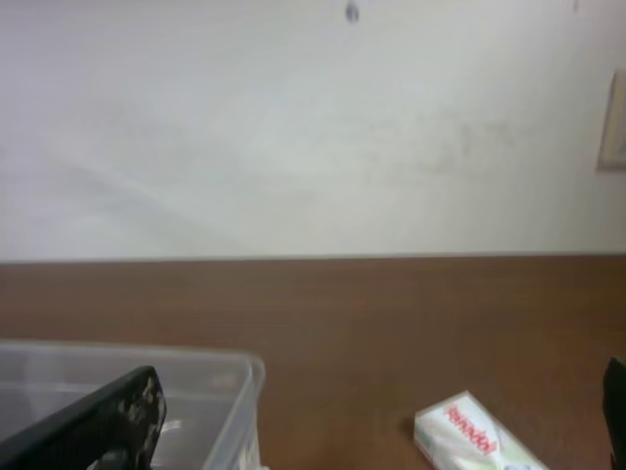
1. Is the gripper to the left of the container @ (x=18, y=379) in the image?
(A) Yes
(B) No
(B)
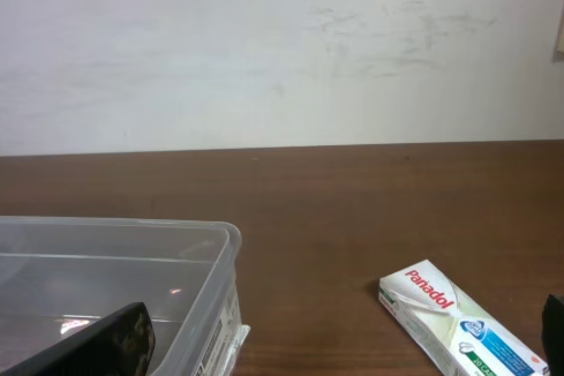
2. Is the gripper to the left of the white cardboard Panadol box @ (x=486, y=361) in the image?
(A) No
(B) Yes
(B)
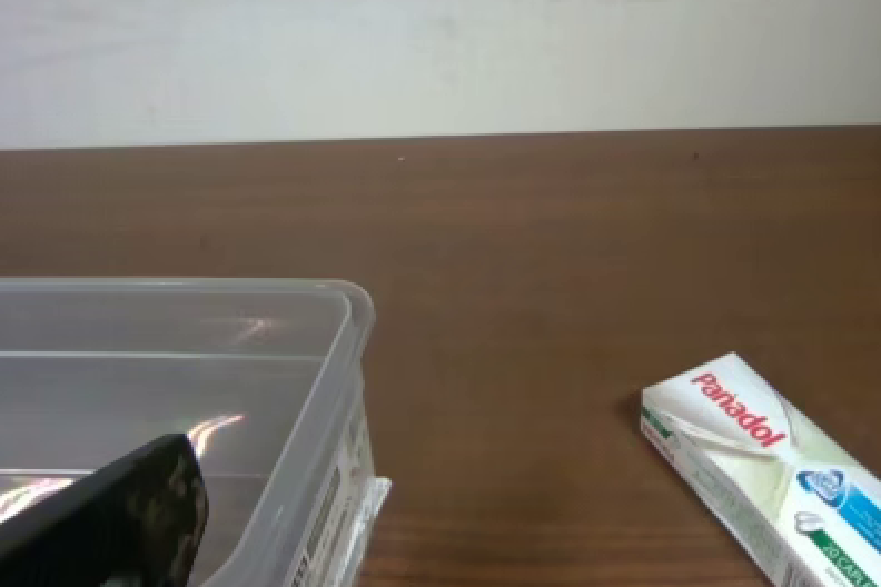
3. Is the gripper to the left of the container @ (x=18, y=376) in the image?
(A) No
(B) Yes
(A)
